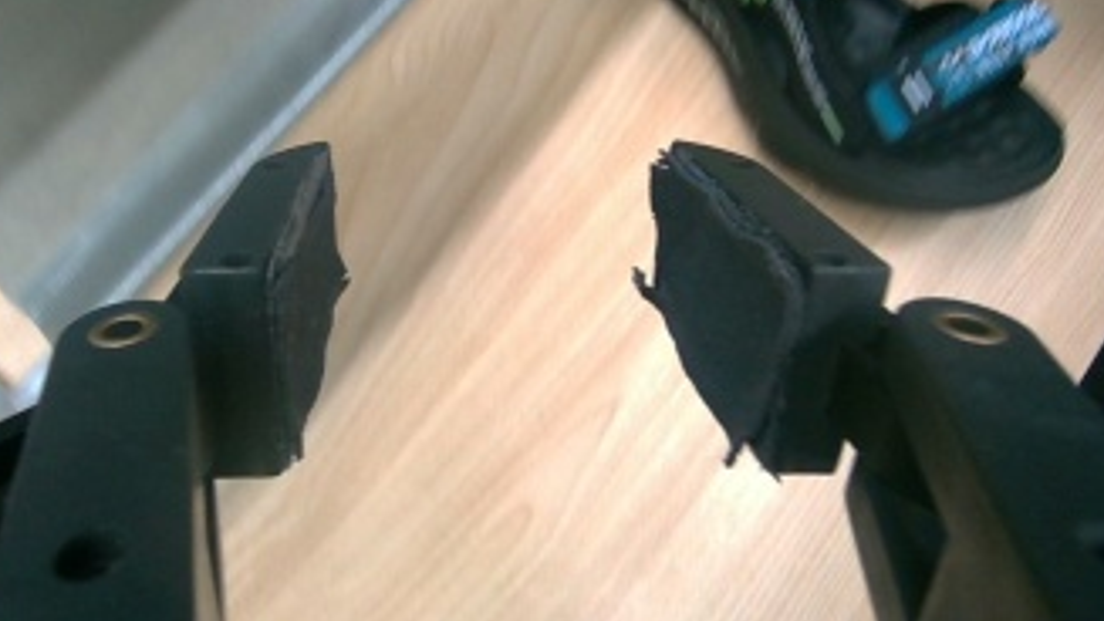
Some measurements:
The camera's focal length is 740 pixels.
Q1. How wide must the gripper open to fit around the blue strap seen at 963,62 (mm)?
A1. About 21 mm across.

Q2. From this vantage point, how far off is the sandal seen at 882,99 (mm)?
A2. Close to 245 mm.

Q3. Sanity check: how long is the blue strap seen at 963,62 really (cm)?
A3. I make the blue strap seen at 963,62 about 6.6 cm.

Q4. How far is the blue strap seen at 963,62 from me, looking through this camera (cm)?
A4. It's roughly 24.0 cm from the lens.

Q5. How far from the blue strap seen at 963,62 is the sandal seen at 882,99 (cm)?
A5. It's about 2.7 cm.

